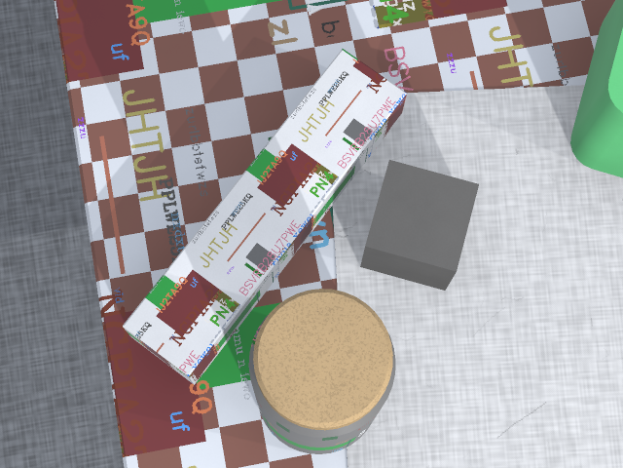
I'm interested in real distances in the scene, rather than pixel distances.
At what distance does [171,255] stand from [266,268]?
67 mm

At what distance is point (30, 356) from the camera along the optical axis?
1.527 m

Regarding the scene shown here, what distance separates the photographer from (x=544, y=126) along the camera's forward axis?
69.0 cm

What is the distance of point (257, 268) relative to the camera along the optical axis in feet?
2.067

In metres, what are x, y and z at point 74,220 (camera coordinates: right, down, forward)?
(-0.310, -0.017, 1.572)

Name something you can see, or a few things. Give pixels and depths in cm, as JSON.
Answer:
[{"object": "box", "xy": [266, 216], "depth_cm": 63.7}, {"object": "cube", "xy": [420, 225], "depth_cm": 62.4}]

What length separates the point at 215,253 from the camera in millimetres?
632

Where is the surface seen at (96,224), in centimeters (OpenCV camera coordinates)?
(-12.0, -0.5, 67.4)

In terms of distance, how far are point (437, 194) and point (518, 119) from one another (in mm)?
94

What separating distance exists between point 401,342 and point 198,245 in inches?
4.88

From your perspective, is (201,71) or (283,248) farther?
(201,71)

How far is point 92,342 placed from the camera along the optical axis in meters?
1.533

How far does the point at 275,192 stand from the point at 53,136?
1.018 metres

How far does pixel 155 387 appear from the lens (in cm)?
65.2

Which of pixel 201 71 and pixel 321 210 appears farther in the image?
pixel 201 71

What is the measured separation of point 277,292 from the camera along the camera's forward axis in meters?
0.665

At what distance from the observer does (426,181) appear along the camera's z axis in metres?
0.630
